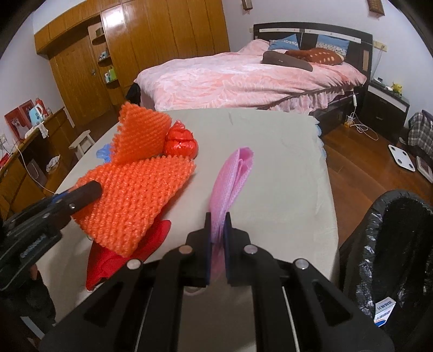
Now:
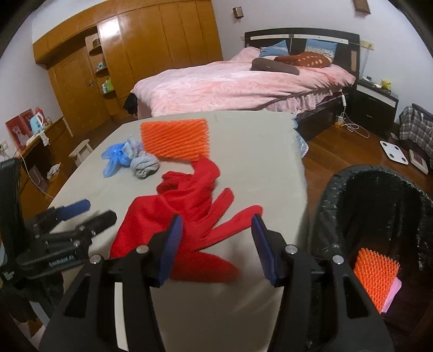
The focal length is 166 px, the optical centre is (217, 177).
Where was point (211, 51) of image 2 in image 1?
[218, 41]
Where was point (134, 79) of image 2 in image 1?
[138, 68]
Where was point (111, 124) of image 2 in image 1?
[113, 114]
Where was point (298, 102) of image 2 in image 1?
[311, 100]
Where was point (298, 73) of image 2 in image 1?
[311, 69]
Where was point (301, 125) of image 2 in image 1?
hidden
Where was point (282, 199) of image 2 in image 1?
[314, 236]
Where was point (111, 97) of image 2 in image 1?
[113, 87]
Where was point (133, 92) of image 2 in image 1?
[136, 82]
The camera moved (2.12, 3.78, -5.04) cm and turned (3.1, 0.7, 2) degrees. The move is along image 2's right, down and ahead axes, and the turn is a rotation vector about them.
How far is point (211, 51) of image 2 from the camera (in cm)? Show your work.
Same point in image 1: (218, 41)
Lens distortion: too large to triangulate
Depth by eye ≈ 272.2 cm
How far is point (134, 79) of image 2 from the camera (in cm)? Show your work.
Same point in image 1: (138, 68)
Lens distortion: too large to triangulate
Depth by eye ≈ 232.3 cm
